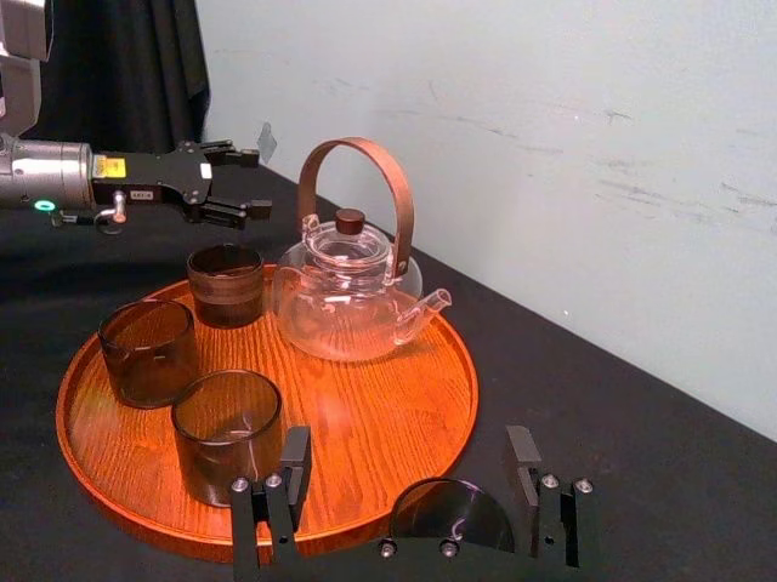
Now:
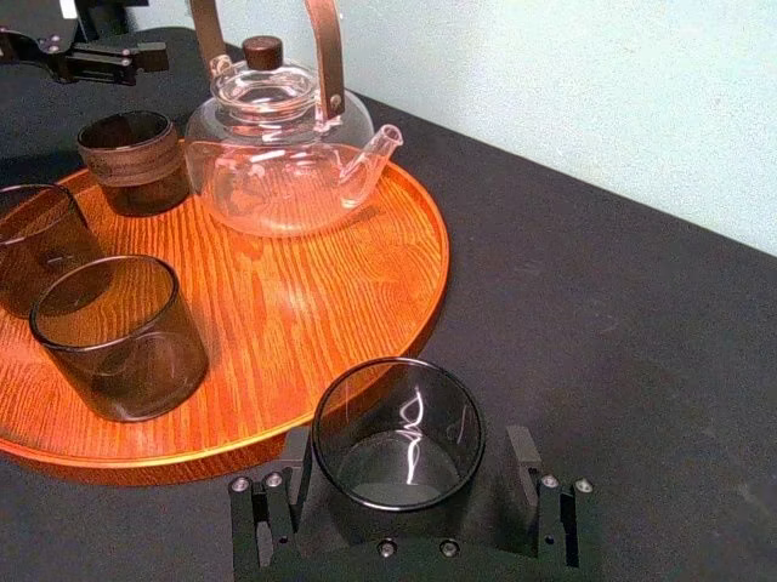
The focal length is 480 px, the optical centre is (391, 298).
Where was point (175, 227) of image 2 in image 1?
[251, 341]
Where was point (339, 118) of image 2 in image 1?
[401, 276]
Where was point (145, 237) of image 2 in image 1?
[226, 346]
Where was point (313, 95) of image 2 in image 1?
[383, 256]
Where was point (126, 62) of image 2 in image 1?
[243, 214]
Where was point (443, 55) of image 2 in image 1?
[476, 223]
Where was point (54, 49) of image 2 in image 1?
[193, 200]
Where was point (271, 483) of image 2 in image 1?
on the gripper
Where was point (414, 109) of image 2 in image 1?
[445, 259]
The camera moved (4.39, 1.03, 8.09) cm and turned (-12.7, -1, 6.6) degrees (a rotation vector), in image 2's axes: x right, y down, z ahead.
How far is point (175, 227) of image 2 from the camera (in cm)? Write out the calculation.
In image 1: (251, 341)
Lens distortion: small
Without the rotation = (251, 341) rotated by (12.7, 1, -6.6) degrees = (260, 250)
Parallax in x = 260 - 175 = 85 px
Pixels from centre = 260 - 391 = -131 px
Depth = (focal length * move right - pixels from centre * move ahead) / parallax = (480 * 4.39 - (-131) * 8.09) / 85 = (2107.2 - (-1059.79)) / 85 = 3166.99 / 85 = 37.3 cm
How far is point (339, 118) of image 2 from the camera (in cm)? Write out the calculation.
In image 1: (401, 276)
Lens distortion: small
Without the rotation = (401, 276) rotated by (12.7, 1, -6.6) degrees = (401, 165)
Parallax in x = 401 - 339 = 62 px
Pixels from centre = 401 - 391 = 10 px
Depth = (focal length * move right - pixels from centre * move ahead) / parallax = (480 * 4.39 - 10 * 8.09) / 62 = (2107.2 - 80.9) / 62 = 2026.3 / 62 = 32.7 cm
